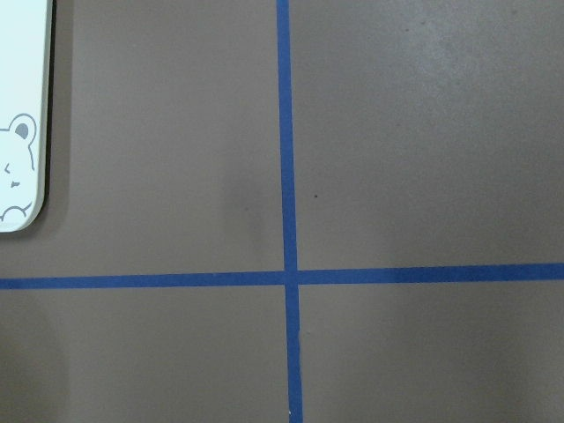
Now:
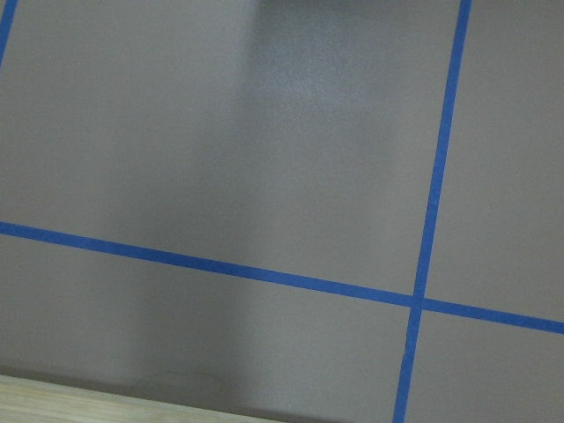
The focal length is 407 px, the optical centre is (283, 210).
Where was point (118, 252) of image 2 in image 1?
[506, 277]
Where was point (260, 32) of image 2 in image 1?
out of view
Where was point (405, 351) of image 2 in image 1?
out of view
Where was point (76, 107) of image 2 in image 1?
[390, 108]
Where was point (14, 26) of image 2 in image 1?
[291, 44]
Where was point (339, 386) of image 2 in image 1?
out of view
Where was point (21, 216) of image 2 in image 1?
[362, 257]
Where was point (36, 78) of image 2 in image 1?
[333, 91]
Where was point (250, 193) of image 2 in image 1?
out of view
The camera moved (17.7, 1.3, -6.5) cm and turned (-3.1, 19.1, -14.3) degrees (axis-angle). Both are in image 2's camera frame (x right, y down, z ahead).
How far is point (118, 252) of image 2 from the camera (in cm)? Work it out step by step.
Same point in image 1: (506, 277)
Lens distortion: small
With the camera's turn undone = (506, 277) rotated by (3.1, -19.1, 14.3) degrees = (335, 280)
Disparity in x = 335 - 118 = 217 px
Pixels from centre = 335 - 283 = 52 px
Depth = (focal length * move right - pixels from centre * move ahead) / disparity = (407 * 17.7 - 52 * (-6.5)) / 217 = (7203.9 - (-338)) / 217 = 7541.9 / 217 = 34.8 cm
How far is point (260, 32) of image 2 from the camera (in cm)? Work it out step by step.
Same point in image 1: out of view, so can't triangulate
Depth ~ 36.6 cm
